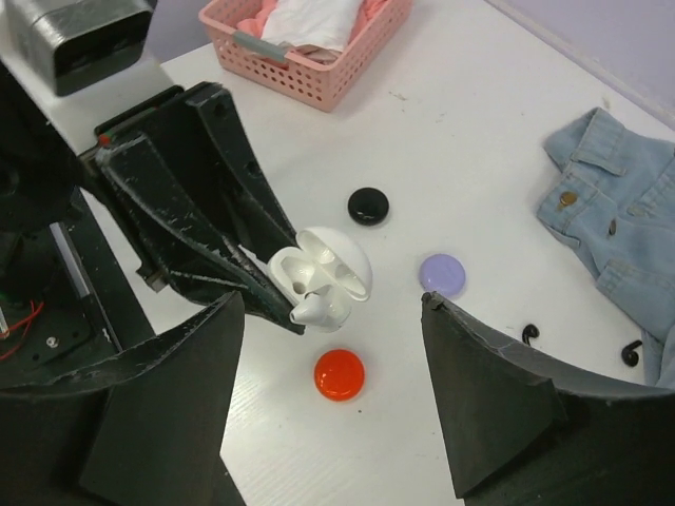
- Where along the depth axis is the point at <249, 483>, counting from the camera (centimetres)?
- 36.4 centimetres
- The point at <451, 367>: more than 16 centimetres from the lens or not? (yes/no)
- No
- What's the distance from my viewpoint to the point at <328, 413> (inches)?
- 15.4 inches
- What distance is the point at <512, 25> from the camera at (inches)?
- 26.0 inches
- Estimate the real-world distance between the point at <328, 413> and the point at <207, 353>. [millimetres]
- 313 millimetres
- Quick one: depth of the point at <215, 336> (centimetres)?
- 11.2 centimetres
